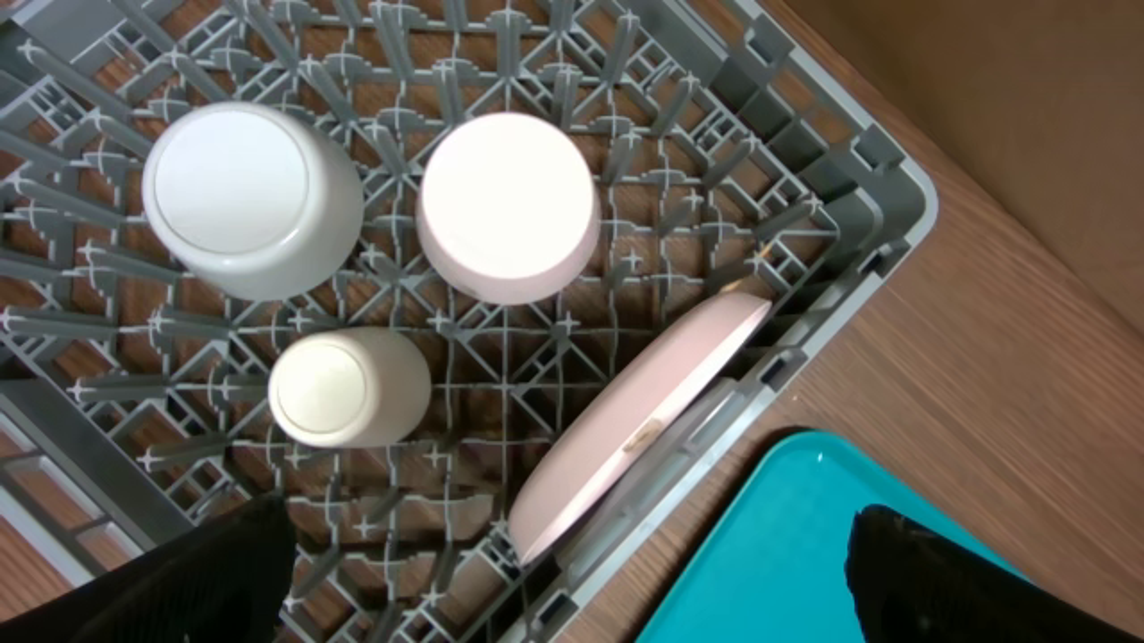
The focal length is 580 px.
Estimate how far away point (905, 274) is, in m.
0.458
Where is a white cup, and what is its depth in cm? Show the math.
Location: (252, 184)
Edge pixels: (200, 277), (302, 124)
Size in pixels = √((302 − 200)² + (277 − 124)²) = 184 px
Real size ≈ 10.2 cm
Depth = focal length × real size ÷ size in pixels = 580 × 10.2 ÷ 184 = 32.2 cm
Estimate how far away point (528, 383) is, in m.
0.399
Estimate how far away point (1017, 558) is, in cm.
44.7
